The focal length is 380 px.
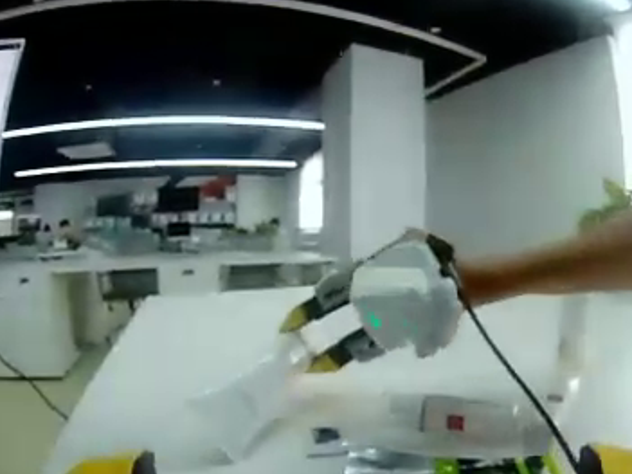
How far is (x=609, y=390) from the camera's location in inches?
11.64

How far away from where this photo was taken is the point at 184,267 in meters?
2.396

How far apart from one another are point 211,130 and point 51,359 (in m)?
3.740

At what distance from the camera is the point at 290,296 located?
0.969m

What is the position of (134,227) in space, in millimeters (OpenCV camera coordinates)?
(-2539, -179, 4906)

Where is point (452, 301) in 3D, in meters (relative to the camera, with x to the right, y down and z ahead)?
(0.100, 0.047, 0.265)

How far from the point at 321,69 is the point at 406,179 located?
144.9cm

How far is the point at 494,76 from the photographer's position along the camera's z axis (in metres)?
3.078

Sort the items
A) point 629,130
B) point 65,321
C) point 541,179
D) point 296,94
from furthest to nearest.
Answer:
point 296,94 > point 541,179 > point 65,321 > point 629,130

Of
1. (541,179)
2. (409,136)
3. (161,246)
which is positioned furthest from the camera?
(161,246)

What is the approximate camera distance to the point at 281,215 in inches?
211.96

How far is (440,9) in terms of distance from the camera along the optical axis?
2.472 meters

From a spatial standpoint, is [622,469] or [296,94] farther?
[296,94]

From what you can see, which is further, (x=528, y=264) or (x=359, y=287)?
(x=528, y=264)

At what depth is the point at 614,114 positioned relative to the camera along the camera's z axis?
1994 millimetres

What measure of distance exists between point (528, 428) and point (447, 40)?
3268 mm

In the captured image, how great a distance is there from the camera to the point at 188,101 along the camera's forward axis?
423.0 centimetres

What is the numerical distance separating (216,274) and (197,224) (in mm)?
2899

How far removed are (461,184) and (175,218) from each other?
371.2 cm

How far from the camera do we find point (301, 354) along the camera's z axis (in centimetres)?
38.0

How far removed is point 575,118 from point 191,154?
4.816 metres

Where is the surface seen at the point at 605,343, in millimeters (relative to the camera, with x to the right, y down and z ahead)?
(455, 157, 457)

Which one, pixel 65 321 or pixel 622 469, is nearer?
pixel 622 469
